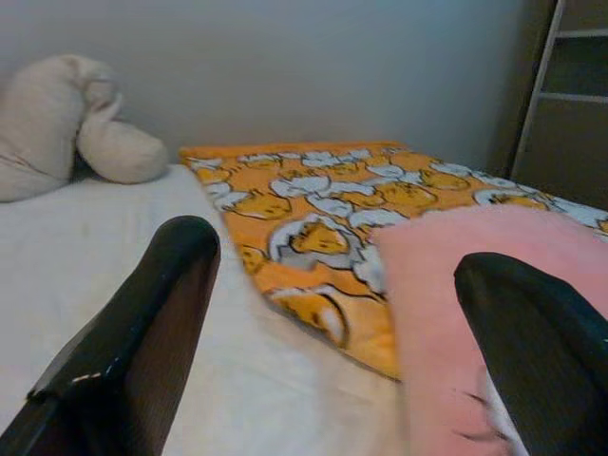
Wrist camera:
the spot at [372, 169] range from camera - 110.0 centimeters
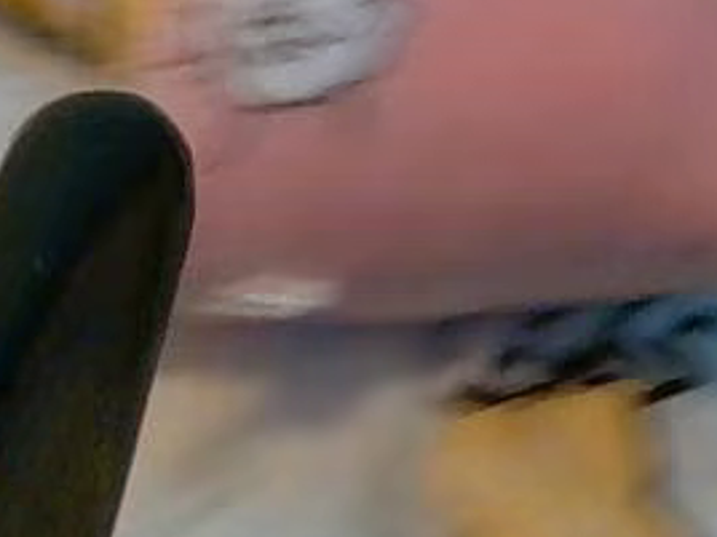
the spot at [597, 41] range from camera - 33.4 centimeters
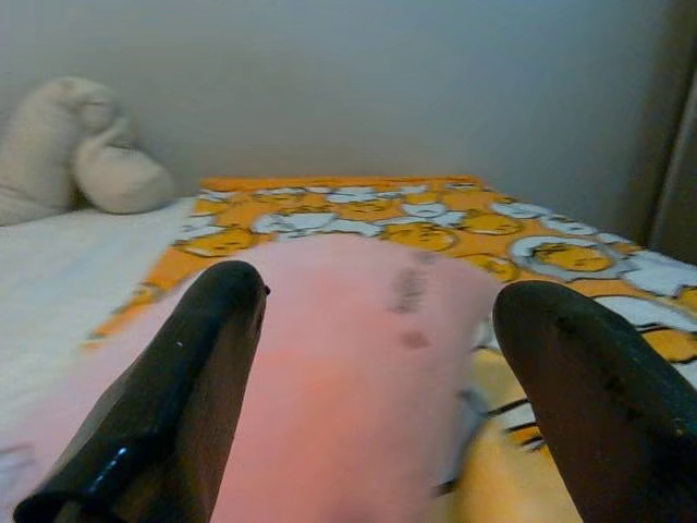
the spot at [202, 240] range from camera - 79.6 centimeters
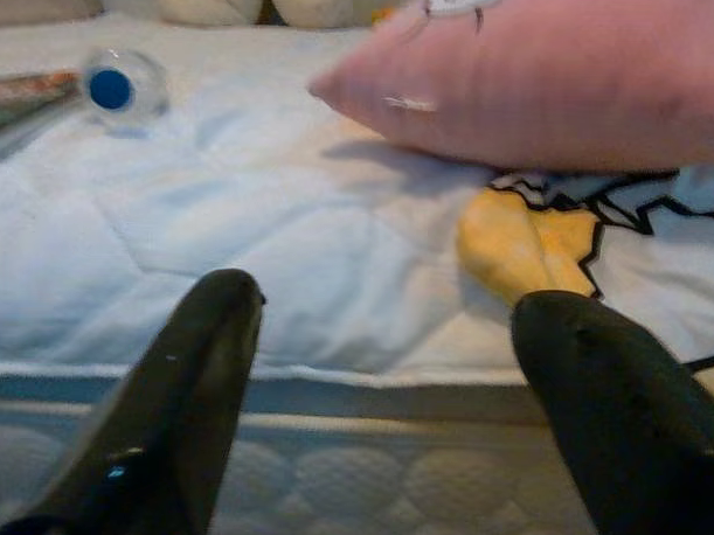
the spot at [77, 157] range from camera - 33.7 centimeters
